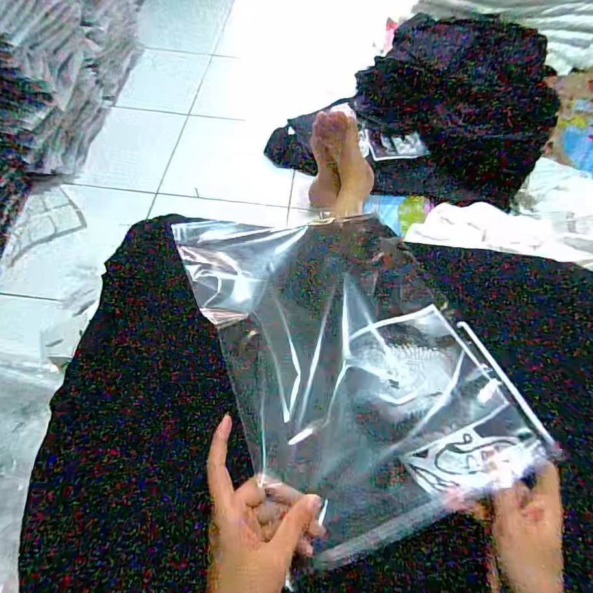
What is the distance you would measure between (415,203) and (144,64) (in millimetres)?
871

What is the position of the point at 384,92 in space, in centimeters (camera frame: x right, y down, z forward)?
(23.6, -54.5, 110.2)

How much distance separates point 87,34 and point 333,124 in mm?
646

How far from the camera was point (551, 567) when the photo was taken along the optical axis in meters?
0.313

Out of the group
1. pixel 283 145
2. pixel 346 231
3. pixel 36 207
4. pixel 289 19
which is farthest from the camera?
pixel 289 19

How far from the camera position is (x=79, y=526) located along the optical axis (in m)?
0.343

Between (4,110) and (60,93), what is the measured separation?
0.120 m

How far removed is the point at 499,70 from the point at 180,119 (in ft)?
2.713

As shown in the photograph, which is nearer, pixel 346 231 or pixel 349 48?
pixel 346 231

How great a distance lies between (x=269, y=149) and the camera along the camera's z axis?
1036mm

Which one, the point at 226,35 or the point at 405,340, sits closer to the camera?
the point at 405,340

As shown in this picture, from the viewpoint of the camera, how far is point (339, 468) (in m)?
0.366

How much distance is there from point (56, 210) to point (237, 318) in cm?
68.0

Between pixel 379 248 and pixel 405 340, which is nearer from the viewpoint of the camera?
pixel 405 340

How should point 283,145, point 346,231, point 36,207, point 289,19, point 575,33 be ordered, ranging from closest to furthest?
point 346,231
point 36,207
point 283,145
point 575,33
point 289,19

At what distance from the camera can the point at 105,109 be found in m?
1.053

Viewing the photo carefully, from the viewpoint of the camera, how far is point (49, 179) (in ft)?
2.971

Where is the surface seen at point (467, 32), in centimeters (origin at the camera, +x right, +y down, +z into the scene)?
(45.3, -70.1, 109.3)

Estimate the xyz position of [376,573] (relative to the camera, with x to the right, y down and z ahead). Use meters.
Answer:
(0.068, 0.234, 0.348)

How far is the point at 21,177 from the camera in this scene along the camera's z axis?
84.7 centimetres

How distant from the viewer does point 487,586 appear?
33.2 cm

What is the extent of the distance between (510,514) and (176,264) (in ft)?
1.273

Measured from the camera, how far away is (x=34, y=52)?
2.565ft
